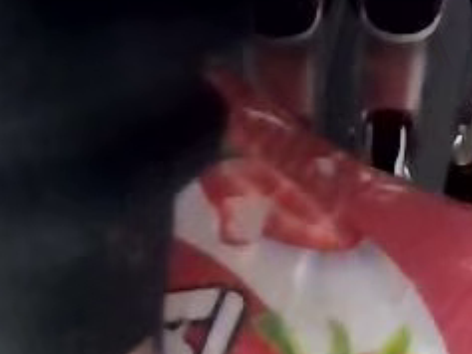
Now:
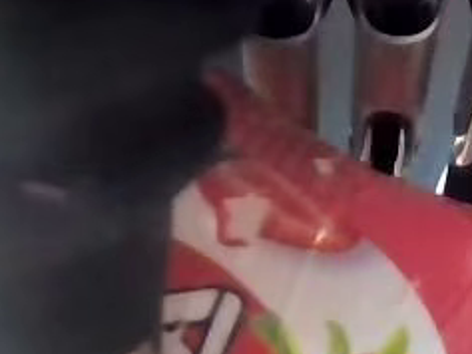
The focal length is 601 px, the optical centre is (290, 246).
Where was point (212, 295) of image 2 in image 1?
moved
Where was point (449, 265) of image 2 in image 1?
moved
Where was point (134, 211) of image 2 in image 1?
on the gripper
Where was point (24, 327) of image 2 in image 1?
on the gripper
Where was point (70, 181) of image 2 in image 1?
on the gripper
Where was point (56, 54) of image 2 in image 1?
on the gripper
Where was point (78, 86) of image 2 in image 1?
on the gripper
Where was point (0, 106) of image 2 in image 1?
on the gripper
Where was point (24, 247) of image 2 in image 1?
on the gripper
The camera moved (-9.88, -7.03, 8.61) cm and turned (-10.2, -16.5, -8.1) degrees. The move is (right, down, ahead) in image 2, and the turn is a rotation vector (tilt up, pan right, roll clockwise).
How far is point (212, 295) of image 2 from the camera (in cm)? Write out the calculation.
Same point in image 1: it moved, so can't triangulate
Depth by eye ≈ 8.8 cm
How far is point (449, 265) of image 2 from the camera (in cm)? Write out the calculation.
Same point in image 1: it moved, so can't triangulate
Depth by eye ≈ 8.9 cm
